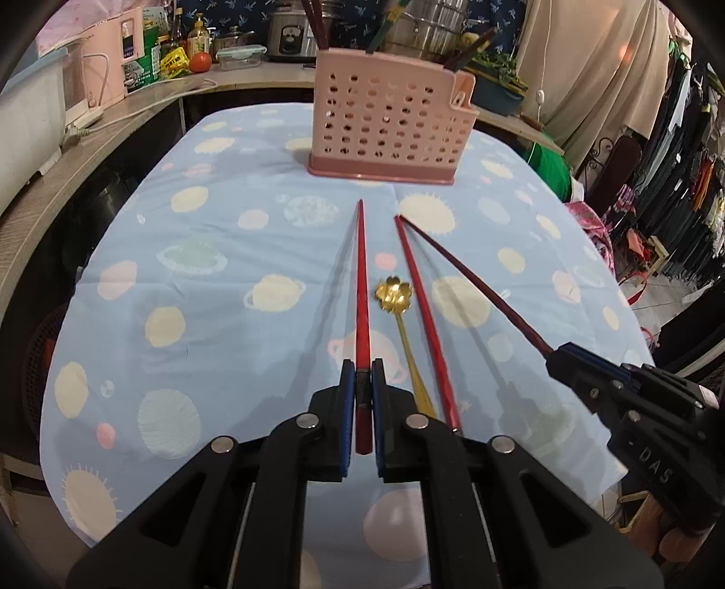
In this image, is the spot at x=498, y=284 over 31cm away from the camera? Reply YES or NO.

NO

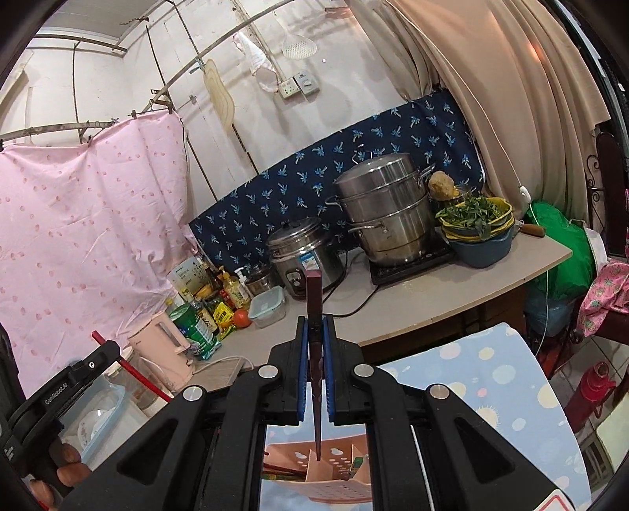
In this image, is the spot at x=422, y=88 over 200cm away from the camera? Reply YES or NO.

NO

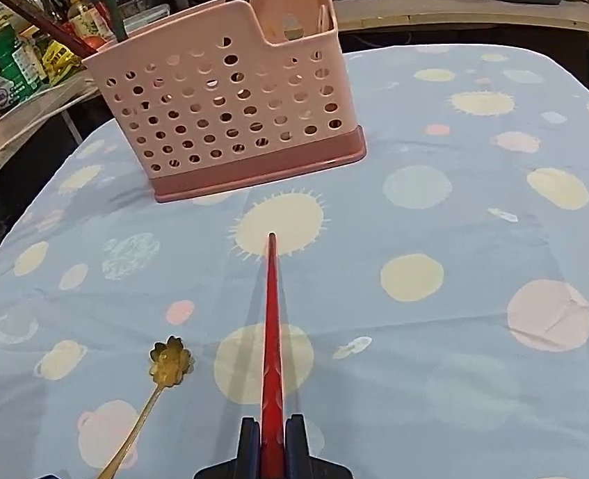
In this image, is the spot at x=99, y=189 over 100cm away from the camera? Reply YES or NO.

NO

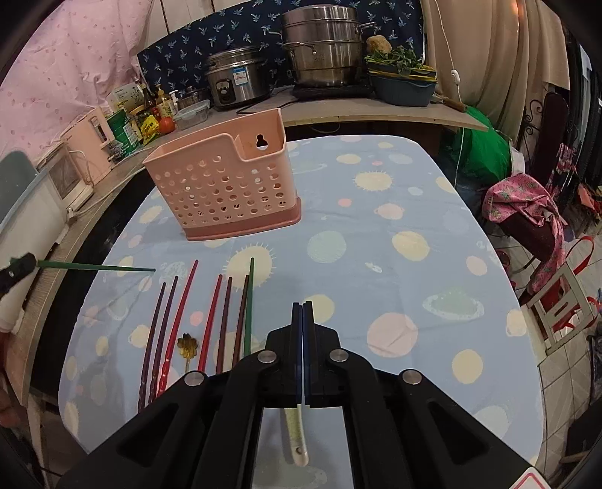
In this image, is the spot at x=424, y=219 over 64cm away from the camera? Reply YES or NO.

NO

